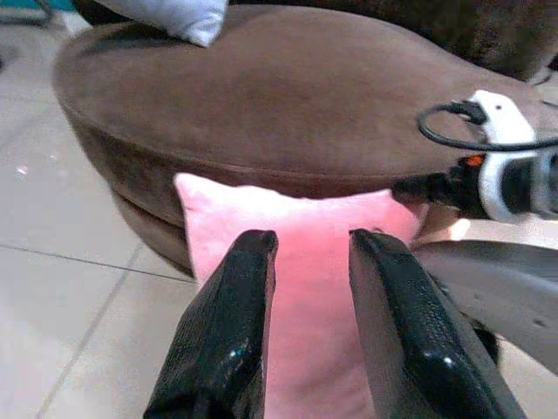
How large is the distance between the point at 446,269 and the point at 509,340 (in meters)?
0.076

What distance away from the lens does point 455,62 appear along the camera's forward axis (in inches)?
22.33

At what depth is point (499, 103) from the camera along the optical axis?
1.006 ft

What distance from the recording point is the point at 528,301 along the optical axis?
0.264 metres

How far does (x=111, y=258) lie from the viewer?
74.3cm

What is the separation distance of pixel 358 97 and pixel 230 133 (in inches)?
6.35

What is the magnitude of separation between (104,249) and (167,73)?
47.2 cm

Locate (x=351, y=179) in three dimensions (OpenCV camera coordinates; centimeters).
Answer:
(7.6, -3.3, 40.4)

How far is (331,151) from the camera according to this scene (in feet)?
1.288

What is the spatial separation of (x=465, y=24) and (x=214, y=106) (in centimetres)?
45.6

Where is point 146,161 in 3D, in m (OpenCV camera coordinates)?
(-0.178, -0.062, 0.458)

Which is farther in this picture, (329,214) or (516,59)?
(516,59)

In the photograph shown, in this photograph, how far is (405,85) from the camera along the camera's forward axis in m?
0.464

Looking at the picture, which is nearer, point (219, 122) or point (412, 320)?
point (412, 320)

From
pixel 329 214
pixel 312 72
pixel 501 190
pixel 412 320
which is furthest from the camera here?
pixel 312 72

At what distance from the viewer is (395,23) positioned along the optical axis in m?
0.712

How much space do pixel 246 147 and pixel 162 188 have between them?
15.7 centimetres

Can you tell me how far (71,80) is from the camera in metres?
0.487

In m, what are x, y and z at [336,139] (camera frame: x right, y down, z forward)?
(0.058, -0.077, 0.395)

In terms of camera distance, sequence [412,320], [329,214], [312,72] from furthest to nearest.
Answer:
[312,72]
[329,214]
[412,320]

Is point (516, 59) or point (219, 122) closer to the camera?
point (219, 122)

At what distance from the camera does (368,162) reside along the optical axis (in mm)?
394

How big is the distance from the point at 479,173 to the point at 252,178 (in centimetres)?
23.3
